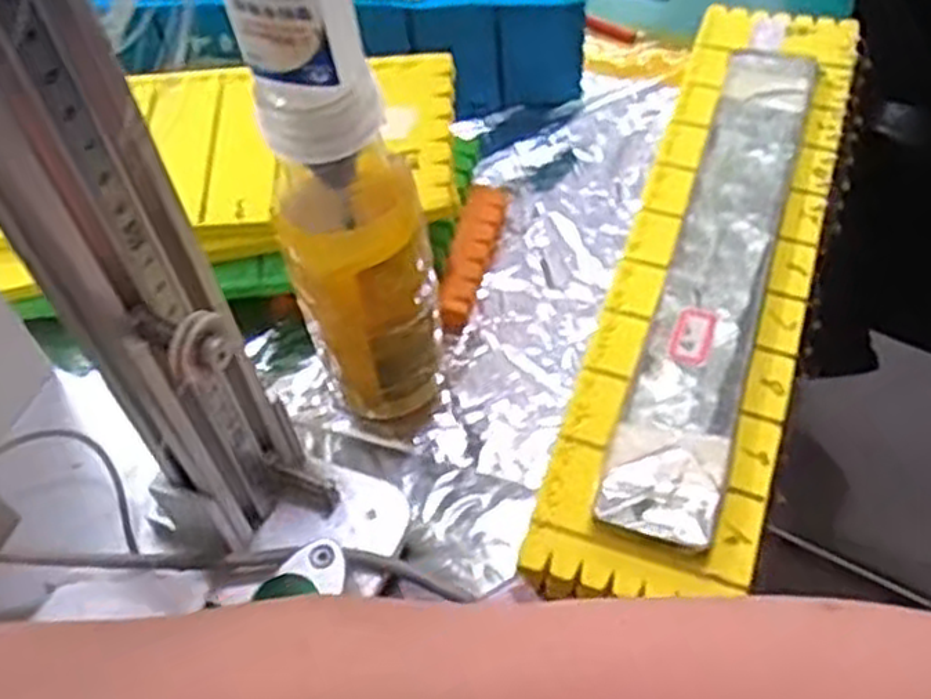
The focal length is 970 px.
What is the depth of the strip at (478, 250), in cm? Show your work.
Edge pixels: (492, 187), (448, 332)
Real size ≈ 7.1 cm
Apparent size = √((492 - 448)² + (332 - 187)²) = 152 px
Depth = focal length · real size / apparent size = 970 · 7.1 / 152 = 45.3 cm
